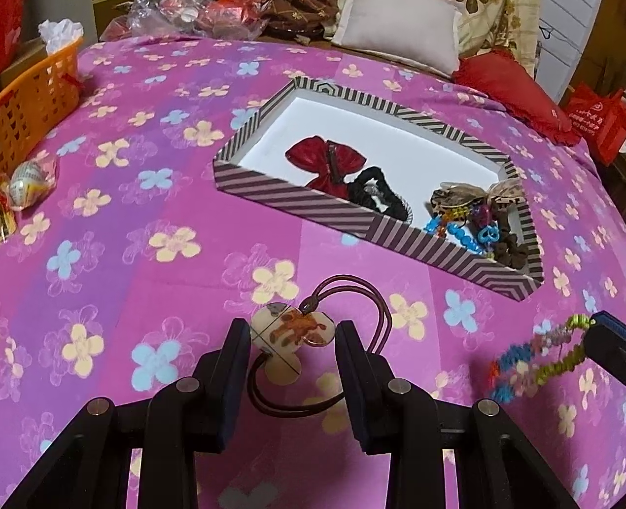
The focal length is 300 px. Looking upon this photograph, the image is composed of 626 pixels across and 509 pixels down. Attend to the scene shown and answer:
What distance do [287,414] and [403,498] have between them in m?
0.145

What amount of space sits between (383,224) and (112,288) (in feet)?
0.730

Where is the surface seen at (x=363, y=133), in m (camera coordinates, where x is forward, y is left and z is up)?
(0.367, -0.066, 0.155)

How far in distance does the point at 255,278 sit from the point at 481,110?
0.627 meters

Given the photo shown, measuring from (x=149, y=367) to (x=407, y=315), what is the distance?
19.5 cm

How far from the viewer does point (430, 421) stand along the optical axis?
0.064 meters

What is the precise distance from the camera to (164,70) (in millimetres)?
435

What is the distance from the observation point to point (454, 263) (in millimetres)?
247

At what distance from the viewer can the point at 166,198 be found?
260 millimetres

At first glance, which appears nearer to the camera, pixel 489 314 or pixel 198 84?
pixel 489 314

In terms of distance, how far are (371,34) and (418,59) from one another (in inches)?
6.15

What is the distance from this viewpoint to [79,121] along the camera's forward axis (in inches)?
12.76

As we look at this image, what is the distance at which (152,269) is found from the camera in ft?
0.708

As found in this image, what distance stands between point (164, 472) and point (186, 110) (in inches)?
16.49

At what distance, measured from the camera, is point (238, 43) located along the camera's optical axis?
1.844ft

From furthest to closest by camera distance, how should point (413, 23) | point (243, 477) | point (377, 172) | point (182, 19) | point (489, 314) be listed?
point (413, 23), point (182, 19), point (377, 172), point (489, 314), point (243, 477)

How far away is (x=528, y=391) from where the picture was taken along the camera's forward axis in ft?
0.661

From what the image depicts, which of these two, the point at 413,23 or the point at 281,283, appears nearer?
the point at 281,283

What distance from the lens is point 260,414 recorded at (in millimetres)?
171

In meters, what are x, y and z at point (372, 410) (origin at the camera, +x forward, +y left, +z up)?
(0.073, -0.017, -0.042)

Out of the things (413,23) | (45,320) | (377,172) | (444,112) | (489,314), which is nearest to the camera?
(45,320)

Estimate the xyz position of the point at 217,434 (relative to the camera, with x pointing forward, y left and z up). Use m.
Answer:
(0.064, 0.023, -0.045)

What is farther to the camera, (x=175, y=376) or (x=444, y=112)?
(x=444, y=112)
